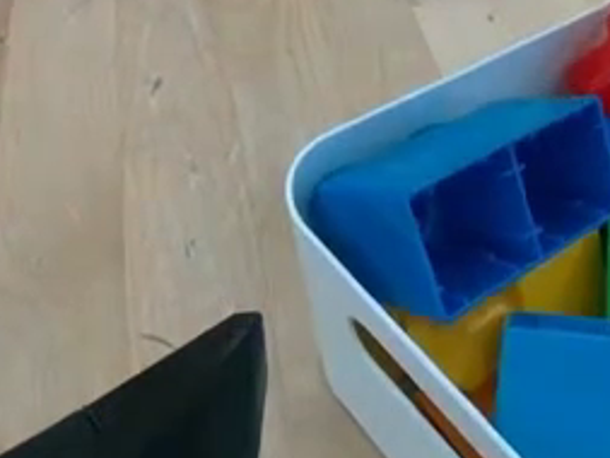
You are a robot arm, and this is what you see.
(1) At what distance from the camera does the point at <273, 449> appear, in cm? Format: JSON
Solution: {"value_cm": 24.0}
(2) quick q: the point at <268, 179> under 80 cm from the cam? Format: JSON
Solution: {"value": true}
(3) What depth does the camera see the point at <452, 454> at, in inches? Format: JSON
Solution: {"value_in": 7.2}
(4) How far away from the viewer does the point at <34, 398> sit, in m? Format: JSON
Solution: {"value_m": 0.253}
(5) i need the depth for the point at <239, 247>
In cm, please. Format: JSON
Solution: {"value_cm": 29.0}
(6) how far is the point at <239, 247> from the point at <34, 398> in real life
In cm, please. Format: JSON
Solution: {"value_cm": 8.3}
